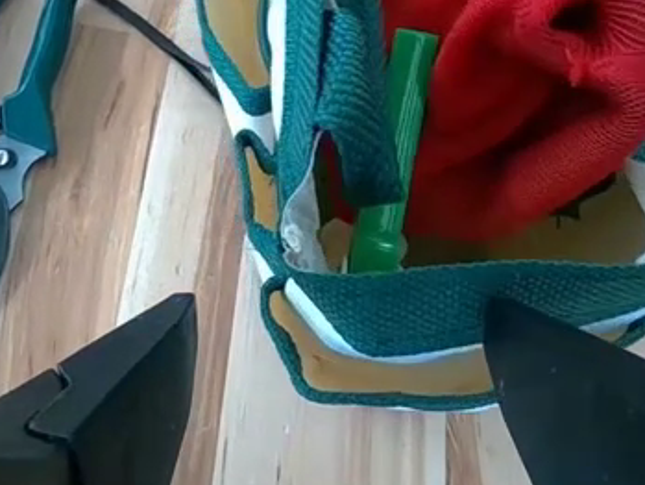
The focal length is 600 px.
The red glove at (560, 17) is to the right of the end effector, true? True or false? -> True
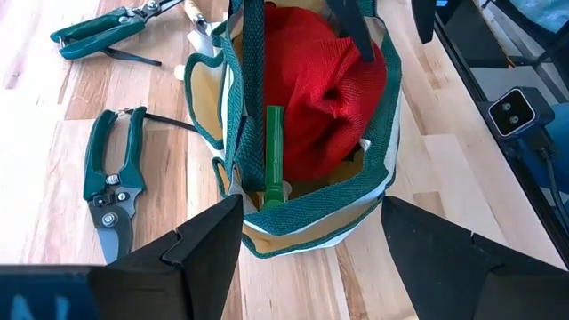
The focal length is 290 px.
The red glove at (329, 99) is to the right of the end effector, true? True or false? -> True
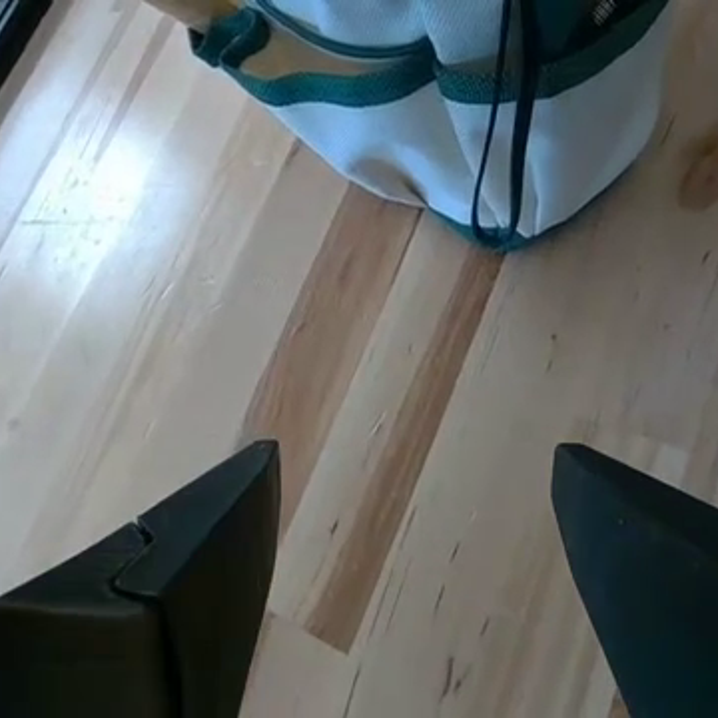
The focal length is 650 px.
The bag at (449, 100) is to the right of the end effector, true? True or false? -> True
